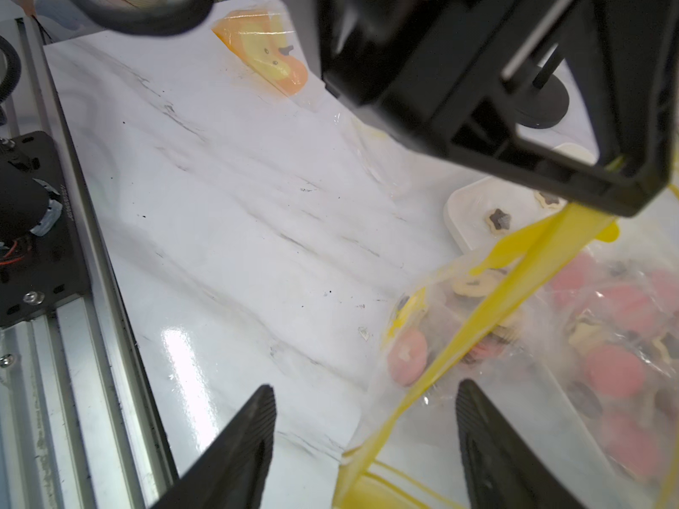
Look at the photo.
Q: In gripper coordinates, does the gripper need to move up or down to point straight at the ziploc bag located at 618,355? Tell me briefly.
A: Go down.
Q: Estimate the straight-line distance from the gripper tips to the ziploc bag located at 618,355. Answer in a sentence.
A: The ziploc bag located at 618,355 lies roughly 28.7 cm from the fingertips.
